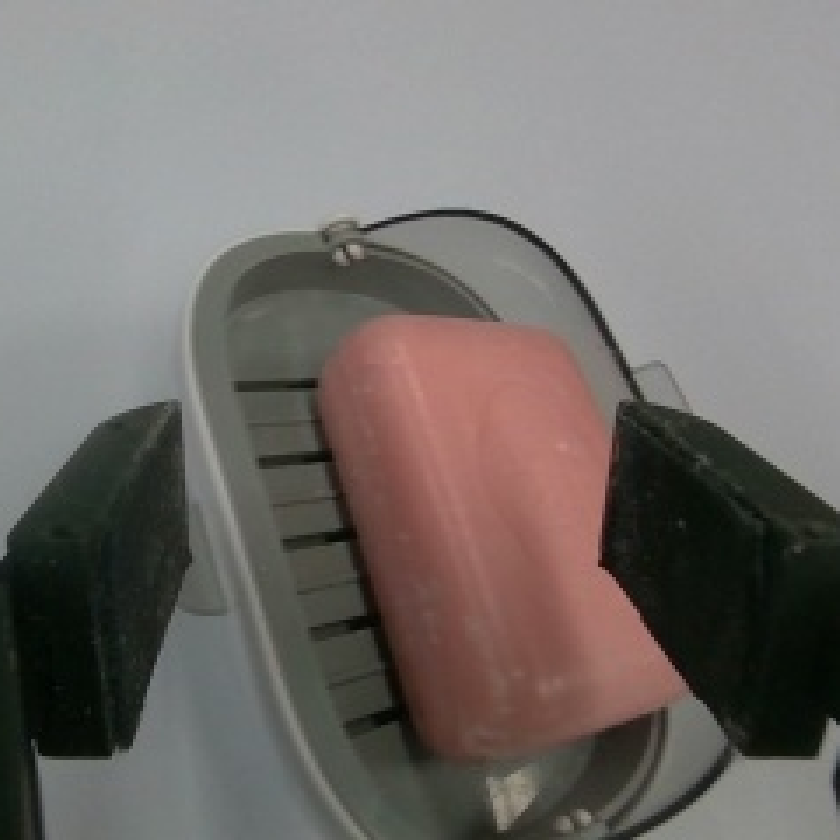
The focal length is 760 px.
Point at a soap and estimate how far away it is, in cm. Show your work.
Pixel: (467, 428)
Opposite edges: (433, 320), (558, 743)
Size in the image = √((558 − 433)² + (743 − 320)²) = 441 px
Physical size ≈ 7.3 cm
Distance = focal length × physical size / size in the image = 760 × 7.3 / 441 = 12.6 cm
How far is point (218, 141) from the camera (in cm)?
23.6
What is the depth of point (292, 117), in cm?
24.2
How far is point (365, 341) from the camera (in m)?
0.14
